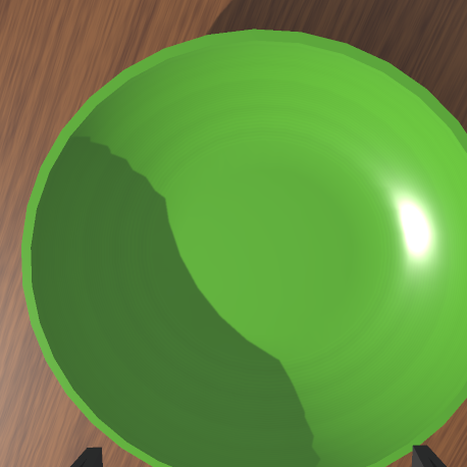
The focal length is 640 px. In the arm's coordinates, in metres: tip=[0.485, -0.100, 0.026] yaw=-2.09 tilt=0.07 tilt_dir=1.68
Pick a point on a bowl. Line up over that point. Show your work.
Bowl: at (265, 256)
Spot straight below the gripper: (274, 282)
Error right in the image ≈ -0.003 m
Error up in the image ≈ 0.010 m
Image right, in the arm's axes = (cos(yaw), sin(yaw)) = (cos(-2.09), sin(-2.09)) = (-0.496, -0.868)
Image up, in the arm's axes = (-sin(yaw), cos(yaw)) = (0.868, -0.496)
Move = error right × image right + error up × image up = -0.003 × (-0.496, -0.868) + 0.010 × (0.868, -0.496) = (0.010, -0.002) m
New position = tip + move = (0.485, -0.100) + (0.010, -0.002) = (0.495, -0.102) m
Distance to move = √(0.010² + (-0.002)²) = 0.010 m
Lined up before the move (within 0.02 m)? 0.010 < 0.02, so yes
